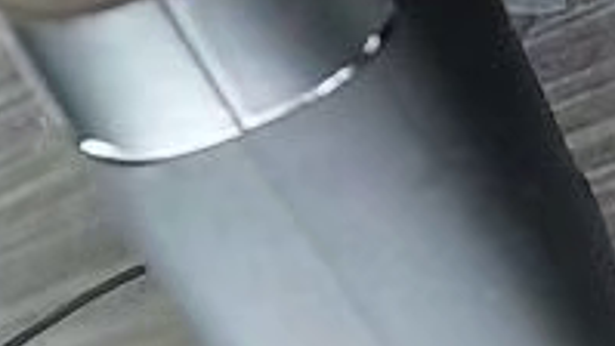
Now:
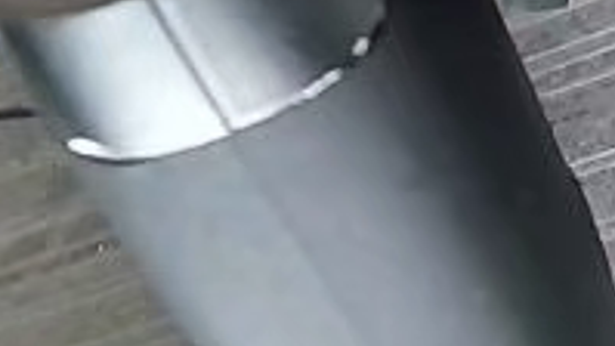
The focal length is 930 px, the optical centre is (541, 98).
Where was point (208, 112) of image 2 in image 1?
moved
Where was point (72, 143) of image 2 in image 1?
on the gripper
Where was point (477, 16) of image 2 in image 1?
on the gripper
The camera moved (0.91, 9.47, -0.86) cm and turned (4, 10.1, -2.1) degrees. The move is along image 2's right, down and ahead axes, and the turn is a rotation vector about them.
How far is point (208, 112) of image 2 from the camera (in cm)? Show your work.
Same point in image 1: it moved, so can't triangulate
Estimated depth ≈ 5.9 cm
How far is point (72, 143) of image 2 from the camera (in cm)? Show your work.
Same point in image 1: it moves with the camera, so can't triangulate
Estimated depth ≈ 6.3 cm
